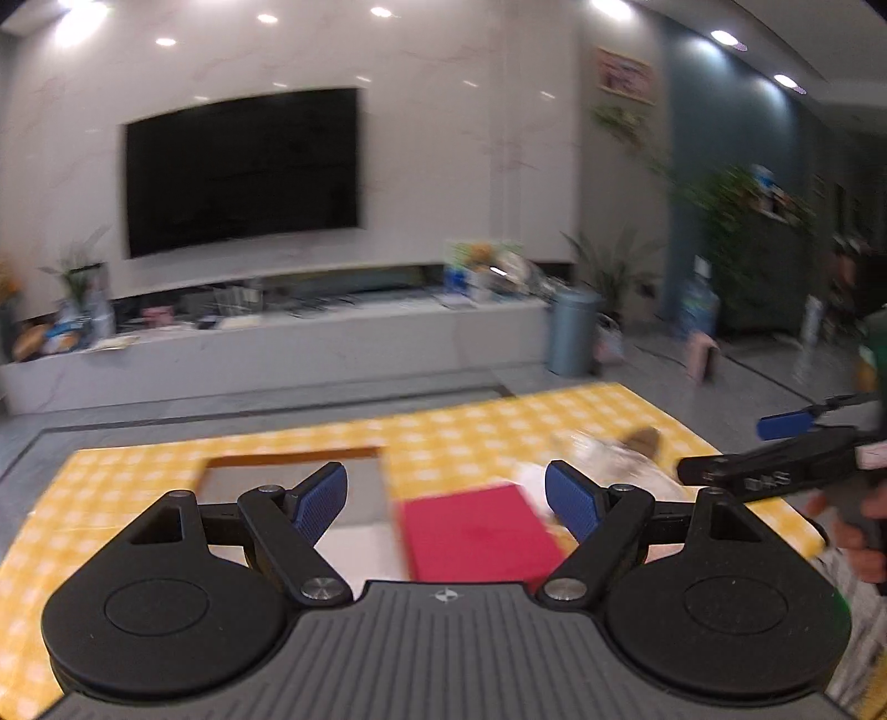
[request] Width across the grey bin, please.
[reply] Roughly 0.8 ft
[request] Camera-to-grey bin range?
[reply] Roughly 6.0 ft
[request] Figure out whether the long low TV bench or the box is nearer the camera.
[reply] The box
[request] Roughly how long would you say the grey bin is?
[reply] Roughly 1.4 ft
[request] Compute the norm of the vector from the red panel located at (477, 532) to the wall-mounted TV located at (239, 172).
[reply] Roughly 5.9 ft
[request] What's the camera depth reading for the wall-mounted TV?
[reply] Roughly 5.0 ft
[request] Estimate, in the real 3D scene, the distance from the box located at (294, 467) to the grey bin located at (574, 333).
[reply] Roughly 5.3 ft
